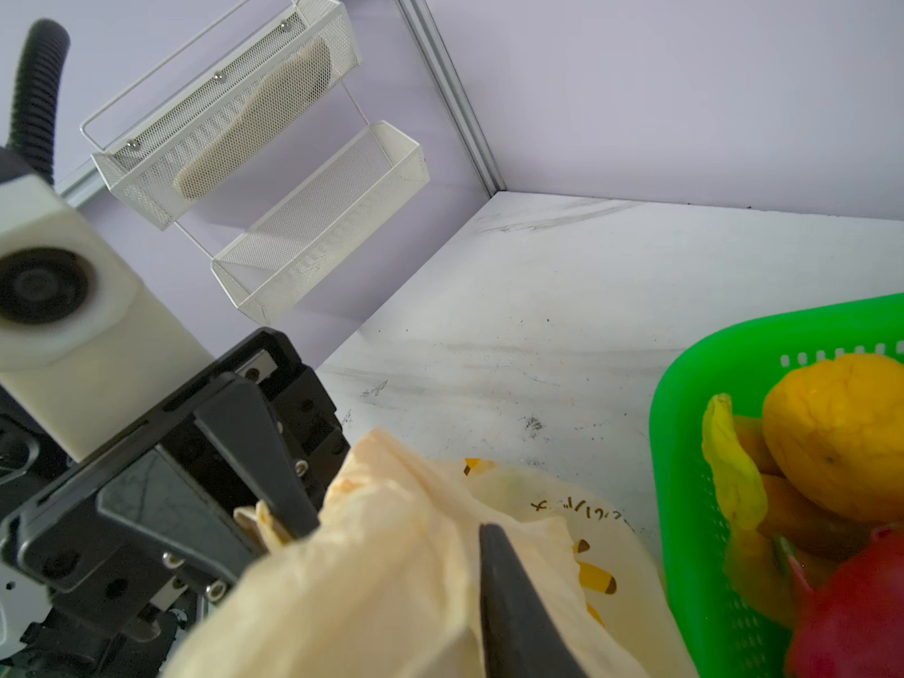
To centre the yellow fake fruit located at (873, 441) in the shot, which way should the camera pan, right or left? right
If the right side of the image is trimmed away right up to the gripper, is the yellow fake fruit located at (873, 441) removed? yes
